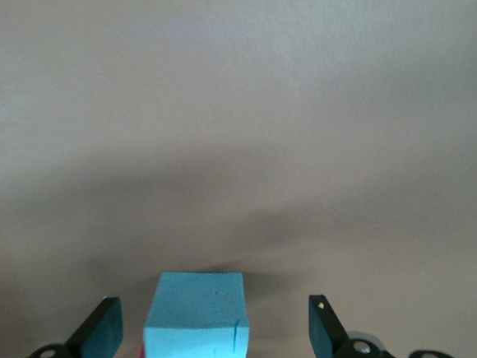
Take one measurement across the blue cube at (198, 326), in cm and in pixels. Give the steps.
Real span ≈ 5.8 cm
Endpoints: (144, 326), (248, 326)
Apparent span = 248 − 144 = 104 px
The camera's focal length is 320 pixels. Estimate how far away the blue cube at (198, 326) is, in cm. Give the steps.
Distance from the camera = focal length × real span ÷ apparent span = 320 × 5.8 ÷ 104 = 17.8 cm
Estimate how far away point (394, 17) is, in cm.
19.3
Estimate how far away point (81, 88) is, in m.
0.20
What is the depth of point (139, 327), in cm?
24.2
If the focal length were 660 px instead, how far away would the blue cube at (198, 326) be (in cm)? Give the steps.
Distance from the camera = focal length × real span ÷ apparent span = 660 × 5.8 ÷ 104 = 36.8 cm
